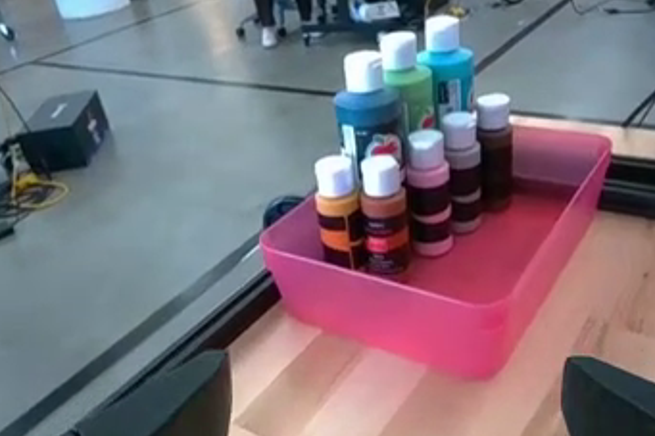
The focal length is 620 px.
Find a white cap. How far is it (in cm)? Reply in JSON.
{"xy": [363, 62], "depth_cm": 43.9}
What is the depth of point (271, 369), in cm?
42.8
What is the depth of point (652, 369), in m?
0.38
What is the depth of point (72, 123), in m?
2.90
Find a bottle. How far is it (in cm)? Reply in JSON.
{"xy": [385, 206], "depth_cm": 44.9}
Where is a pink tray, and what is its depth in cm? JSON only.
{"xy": [448, 315], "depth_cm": 36.8}
